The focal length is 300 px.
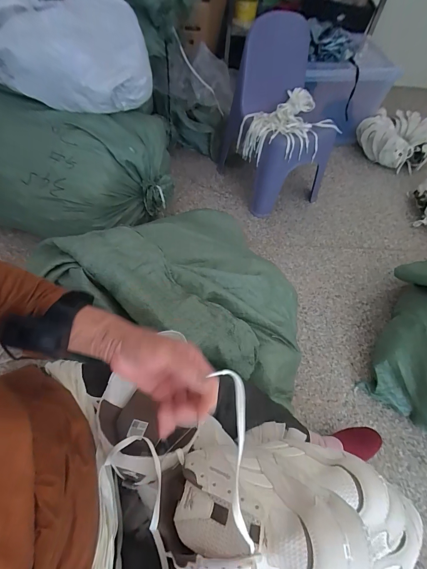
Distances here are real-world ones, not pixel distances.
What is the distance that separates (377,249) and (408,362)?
561 millimetres

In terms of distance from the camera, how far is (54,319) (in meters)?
0.322

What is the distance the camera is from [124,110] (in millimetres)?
1051

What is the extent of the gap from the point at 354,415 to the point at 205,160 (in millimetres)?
1265

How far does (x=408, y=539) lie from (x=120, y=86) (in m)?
1.248

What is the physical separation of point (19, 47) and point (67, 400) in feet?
3.564

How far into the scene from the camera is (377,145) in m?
1.459

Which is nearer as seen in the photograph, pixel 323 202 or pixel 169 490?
pixel 169 490

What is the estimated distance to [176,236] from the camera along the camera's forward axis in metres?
0.824

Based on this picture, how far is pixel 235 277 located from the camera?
74.6 cm

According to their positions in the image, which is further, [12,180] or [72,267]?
[12,180]

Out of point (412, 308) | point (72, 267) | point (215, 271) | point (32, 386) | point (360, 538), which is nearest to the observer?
point (360, 538)

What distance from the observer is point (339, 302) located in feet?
3.566

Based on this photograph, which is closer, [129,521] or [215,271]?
[129,521]

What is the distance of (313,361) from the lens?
95.8 centimetres

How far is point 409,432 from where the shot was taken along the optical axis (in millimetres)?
858

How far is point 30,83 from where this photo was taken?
929 millimetres

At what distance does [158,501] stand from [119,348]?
212mm

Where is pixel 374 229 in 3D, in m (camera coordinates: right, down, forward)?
(0.681, -0.230, 1.296)

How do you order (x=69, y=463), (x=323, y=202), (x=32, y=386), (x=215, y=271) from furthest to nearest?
(x=323, y=202) > (x=215, y=271) > (x=32, y=386) > (x=69, y=463)

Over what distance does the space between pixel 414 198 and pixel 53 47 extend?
152.6 centimetres

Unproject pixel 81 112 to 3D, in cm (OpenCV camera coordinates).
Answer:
(-43.9, -56.3, 97.0)

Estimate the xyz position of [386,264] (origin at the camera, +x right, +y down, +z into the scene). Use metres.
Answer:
(0.678, -0.074, 1.198)
